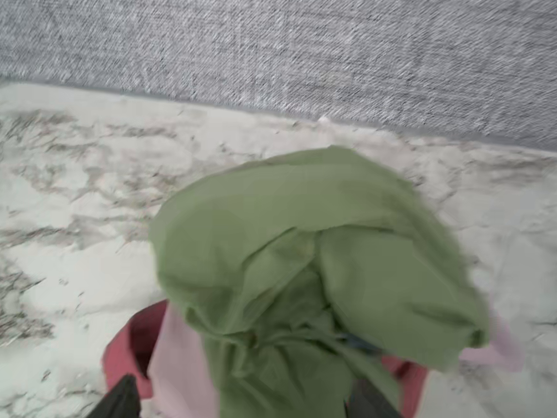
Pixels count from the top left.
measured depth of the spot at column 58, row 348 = 25.2 centimetres
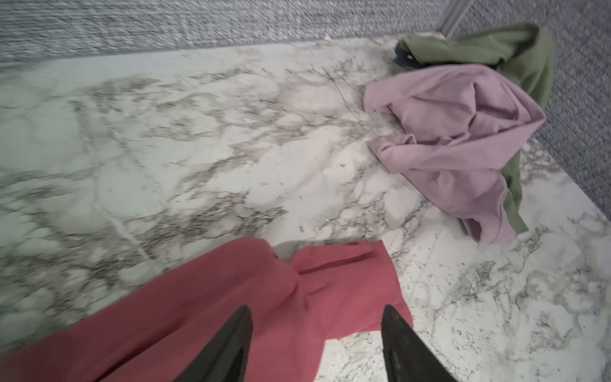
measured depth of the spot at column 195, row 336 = 17.4 centimetres
